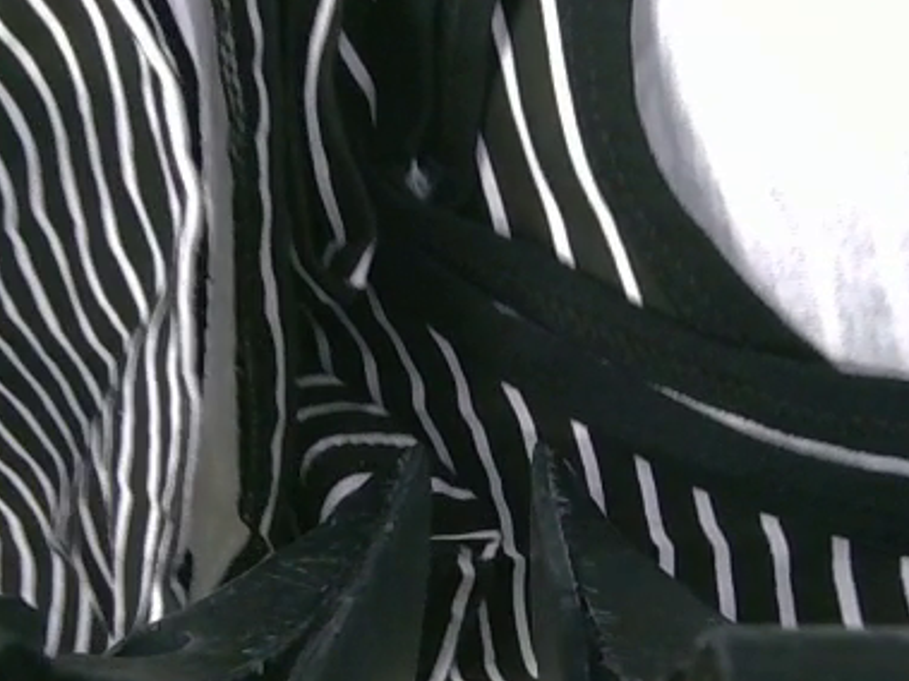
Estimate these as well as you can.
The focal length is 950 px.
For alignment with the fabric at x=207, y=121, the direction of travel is left.
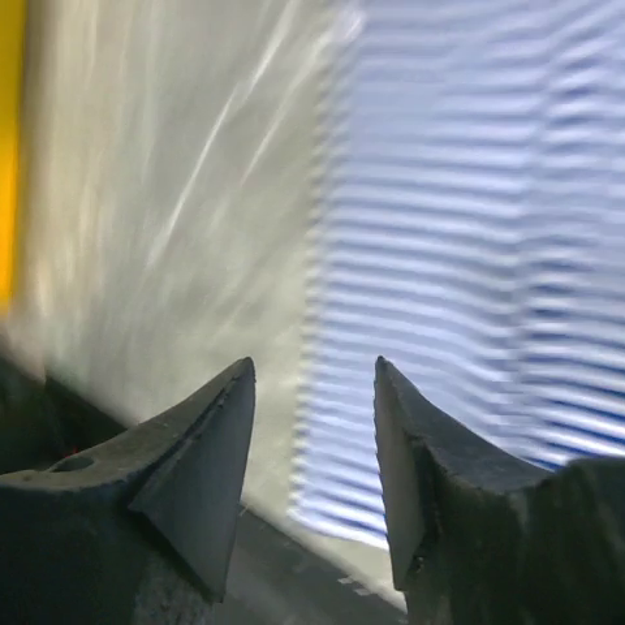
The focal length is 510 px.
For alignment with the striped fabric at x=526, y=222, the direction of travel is right.
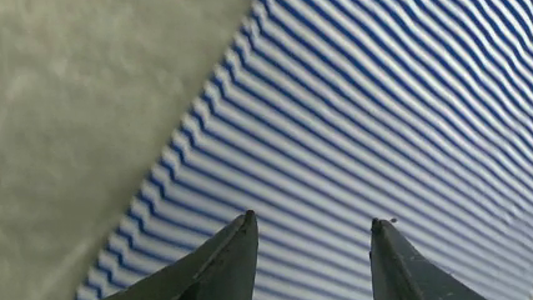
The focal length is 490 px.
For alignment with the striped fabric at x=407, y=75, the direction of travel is right.
